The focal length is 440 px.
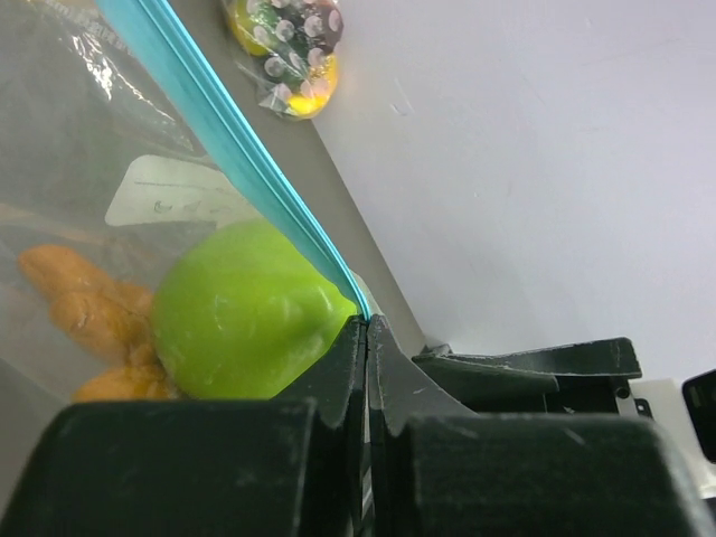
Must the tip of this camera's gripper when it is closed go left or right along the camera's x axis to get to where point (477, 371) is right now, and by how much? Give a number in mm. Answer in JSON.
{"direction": "right", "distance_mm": 55}

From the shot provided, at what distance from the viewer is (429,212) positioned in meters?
0.71

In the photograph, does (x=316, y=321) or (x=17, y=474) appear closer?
(x=316, y=321)

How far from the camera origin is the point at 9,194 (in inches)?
11.99

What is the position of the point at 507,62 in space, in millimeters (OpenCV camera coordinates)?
(199, -287, 600)

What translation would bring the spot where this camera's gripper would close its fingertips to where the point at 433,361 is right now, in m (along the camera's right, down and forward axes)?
(0.034, 0.027, 0.068)

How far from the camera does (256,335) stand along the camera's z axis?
169 millimetres

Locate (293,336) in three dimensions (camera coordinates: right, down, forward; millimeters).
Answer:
(-27, 25, 166)

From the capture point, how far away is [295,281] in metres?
0.17

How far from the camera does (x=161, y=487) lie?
31 millimetres

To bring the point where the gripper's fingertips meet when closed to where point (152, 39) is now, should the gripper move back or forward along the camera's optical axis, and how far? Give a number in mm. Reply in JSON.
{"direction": "back", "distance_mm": 48}

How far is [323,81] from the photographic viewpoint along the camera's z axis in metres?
0.65

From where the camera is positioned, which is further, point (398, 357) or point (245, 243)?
point (245, 243)

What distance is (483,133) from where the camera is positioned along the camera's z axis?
641 mm

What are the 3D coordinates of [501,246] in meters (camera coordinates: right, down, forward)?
(0.214, -0.035, 0.677)

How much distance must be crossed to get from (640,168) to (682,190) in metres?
0.06

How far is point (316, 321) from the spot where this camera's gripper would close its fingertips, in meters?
0.02

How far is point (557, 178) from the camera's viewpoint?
24.24 inches

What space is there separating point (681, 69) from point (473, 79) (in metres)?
0.25

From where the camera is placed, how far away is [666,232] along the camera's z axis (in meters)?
0.58

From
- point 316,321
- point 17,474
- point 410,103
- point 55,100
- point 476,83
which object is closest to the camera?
point 316,321

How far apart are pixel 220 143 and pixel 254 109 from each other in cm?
50.2

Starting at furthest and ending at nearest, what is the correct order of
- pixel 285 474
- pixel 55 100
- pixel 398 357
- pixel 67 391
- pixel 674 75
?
pixel 674 75
pixel 55 100
pixel 67 391
pixel 398 357
pixel 285 474

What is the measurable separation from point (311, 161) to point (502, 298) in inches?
14.47

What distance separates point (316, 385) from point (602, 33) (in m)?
0.64

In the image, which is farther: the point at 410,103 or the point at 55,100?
the point at 410,103

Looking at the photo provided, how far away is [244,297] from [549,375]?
0.16 metres
